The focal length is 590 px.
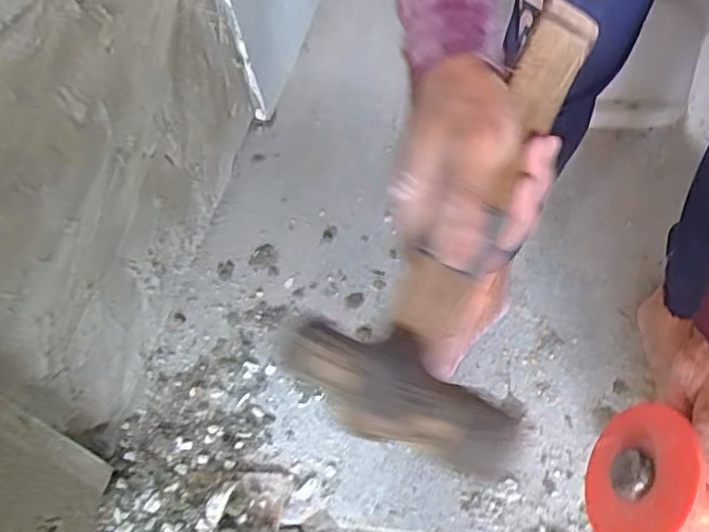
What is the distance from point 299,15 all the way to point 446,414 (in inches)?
48.99

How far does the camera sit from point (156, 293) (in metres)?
0.912

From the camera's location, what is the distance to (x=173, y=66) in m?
0.912

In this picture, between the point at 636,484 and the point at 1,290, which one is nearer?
the point at 636,484

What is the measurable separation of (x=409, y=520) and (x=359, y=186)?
0.587 metres

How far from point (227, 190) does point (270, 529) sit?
579 mm

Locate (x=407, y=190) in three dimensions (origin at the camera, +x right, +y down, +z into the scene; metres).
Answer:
(0.027, -0.037, 0.290)

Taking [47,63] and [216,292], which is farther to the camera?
[216,292]

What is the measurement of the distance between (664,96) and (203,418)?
100.3cm

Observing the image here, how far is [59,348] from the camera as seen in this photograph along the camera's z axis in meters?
0.724

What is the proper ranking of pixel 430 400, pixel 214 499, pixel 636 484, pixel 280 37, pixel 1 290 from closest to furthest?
pixel 430 400
pixel 636 484
pixel 1 290
pixel 214 499
pixel 280 37

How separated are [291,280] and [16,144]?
0.429 m

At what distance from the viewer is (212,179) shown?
3.414 feet

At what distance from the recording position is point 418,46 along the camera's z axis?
304mm

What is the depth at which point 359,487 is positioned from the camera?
2.543 feet

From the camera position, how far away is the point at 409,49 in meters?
0.310

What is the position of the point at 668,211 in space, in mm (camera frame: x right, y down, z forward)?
(577, -101, 1005)

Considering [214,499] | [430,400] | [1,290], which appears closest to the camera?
[430,400]

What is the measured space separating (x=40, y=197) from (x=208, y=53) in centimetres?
43.6

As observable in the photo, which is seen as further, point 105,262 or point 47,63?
point 105,262

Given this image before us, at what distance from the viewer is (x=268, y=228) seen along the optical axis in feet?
3.461

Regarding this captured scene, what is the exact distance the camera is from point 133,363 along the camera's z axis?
2.848 feet

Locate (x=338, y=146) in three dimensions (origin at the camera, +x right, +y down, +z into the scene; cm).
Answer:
(-2.4, -23.4, 118.2)
